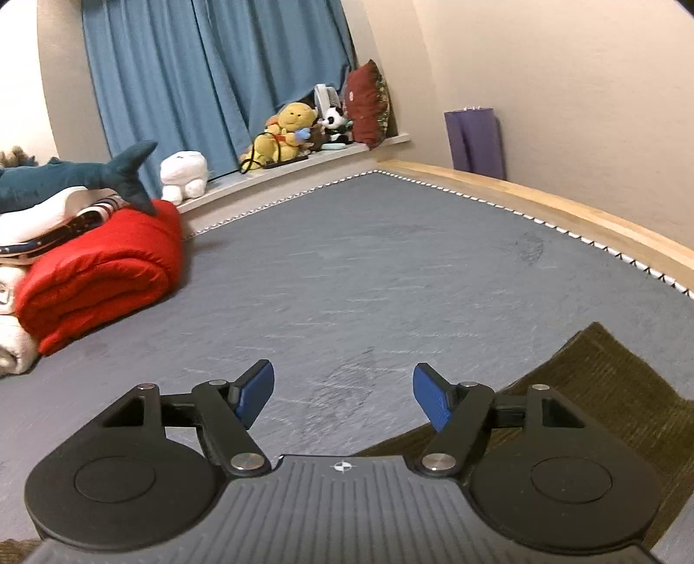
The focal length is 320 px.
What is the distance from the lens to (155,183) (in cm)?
163.7

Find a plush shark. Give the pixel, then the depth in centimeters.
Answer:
(78, 178), 73.3 centimeters

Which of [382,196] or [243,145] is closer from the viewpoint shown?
[382,196]

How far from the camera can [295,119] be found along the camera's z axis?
4.450 feet

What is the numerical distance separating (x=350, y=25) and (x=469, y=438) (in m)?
1.82

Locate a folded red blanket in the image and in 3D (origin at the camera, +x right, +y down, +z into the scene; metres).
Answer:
(100, 277), at (-0.630, -0.035, 0.679)

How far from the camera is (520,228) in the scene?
65.1 centimetres

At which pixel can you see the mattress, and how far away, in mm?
[347, 269], 680 mm

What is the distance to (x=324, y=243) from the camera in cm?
83.1

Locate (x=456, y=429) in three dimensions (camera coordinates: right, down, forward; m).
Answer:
(0.027, 0.033, 0.069)

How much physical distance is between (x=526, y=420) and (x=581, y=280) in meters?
0.53

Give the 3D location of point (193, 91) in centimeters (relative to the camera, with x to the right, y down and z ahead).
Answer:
(-88.3, -118.1, 152.0)

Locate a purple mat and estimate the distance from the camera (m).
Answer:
(475, 139), 1.075 m

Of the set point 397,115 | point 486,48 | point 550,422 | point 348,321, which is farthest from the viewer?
point 397,115

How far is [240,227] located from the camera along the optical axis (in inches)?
46.41

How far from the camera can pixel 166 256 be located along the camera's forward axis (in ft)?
2.61

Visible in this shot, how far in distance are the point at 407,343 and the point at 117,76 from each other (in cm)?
213.9

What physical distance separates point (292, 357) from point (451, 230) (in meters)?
0.48

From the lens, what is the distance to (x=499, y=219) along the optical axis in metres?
0.72

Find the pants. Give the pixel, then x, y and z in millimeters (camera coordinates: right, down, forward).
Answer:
[607,390], at (305, 114, 269)

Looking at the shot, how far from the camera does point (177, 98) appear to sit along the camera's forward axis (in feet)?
4.96
